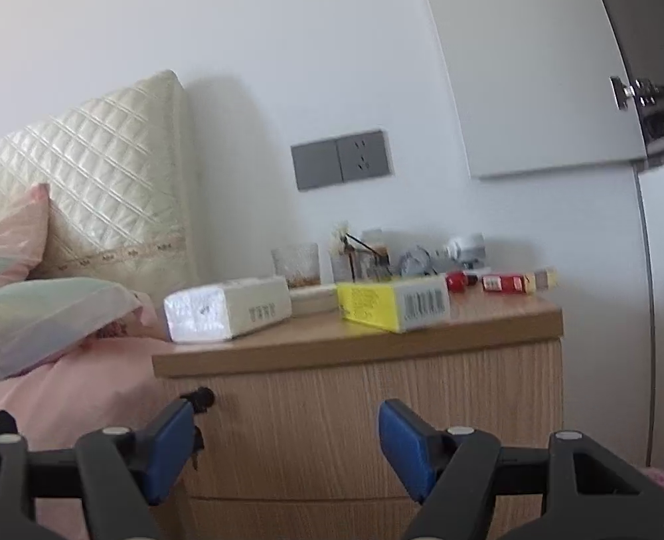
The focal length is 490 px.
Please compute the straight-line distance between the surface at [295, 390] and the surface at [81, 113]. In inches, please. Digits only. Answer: 28.8
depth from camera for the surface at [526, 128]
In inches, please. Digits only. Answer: 31.0
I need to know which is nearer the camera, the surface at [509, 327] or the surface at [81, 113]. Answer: surface at [509, 327]
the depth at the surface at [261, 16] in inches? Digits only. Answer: 34.6
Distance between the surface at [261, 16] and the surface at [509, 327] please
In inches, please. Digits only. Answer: 30.9
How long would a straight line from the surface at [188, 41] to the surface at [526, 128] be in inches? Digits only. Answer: 26.6
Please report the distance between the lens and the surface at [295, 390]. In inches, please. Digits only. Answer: 17.6
